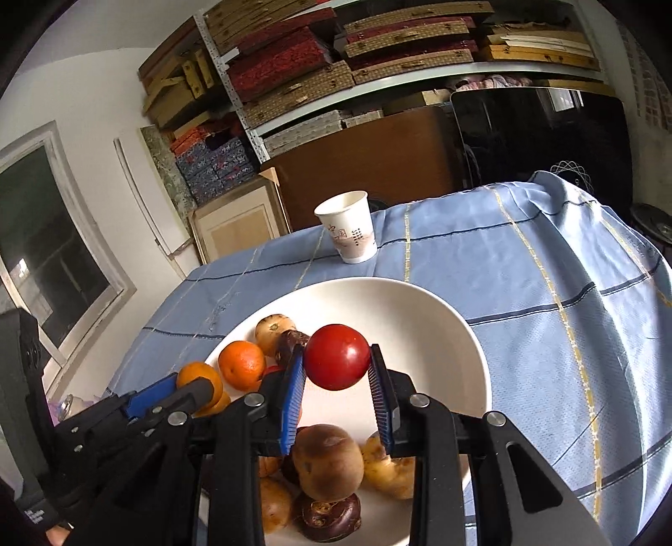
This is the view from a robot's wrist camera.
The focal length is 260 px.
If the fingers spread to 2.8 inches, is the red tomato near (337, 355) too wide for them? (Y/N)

N

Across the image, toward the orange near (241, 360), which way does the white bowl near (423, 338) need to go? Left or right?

Left

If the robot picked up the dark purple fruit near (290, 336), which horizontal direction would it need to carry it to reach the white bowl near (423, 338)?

Right

